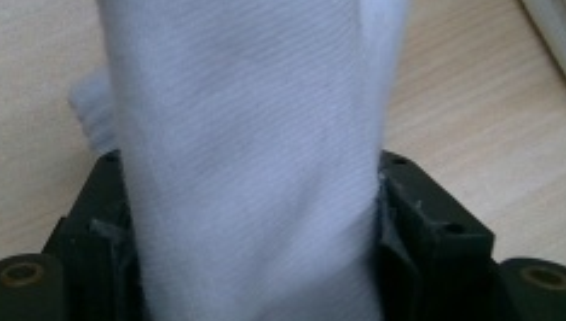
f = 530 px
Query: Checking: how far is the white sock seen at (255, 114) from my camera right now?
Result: roughly 6.8 centimeters
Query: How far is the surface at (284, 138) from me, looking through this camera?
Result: roughly 7.1 centimeters
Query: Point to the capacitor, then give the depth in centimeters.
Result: This image doesn't seem to have a capacitor in it.
